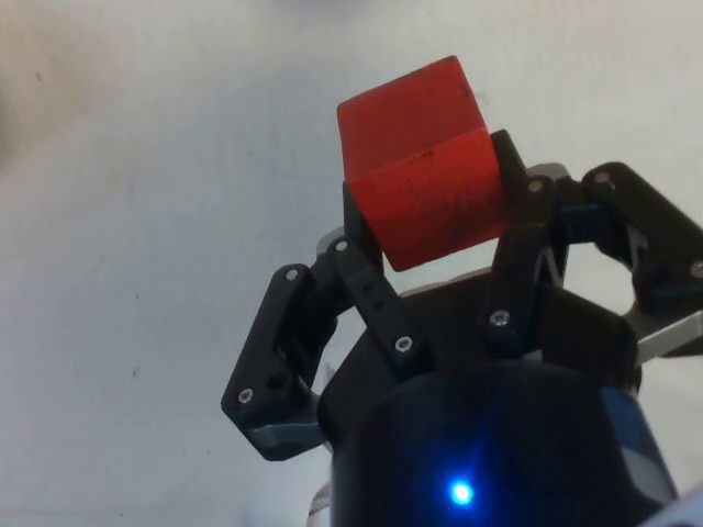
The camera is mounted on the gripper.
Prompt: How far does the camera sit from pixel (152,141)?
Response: Roughly 414 mm from the viewpoint.

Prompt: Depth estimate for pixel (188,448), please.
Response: I'd estimate 621 mm.

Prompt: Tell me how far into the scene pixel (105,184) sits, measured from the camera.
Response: Roughly 431 mm.

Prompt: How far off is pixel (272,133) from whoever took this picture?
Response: Its depth is about 419 mm.

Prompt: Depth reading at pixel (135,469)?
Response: Its depth is about 634 mm.

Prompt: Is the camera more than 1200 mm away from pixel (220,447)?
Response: Nope.

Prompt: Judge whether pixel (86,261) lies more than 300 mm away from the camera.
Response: Yep.

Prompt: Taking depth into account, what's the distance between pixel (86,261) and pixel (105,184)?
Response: ~68 mm

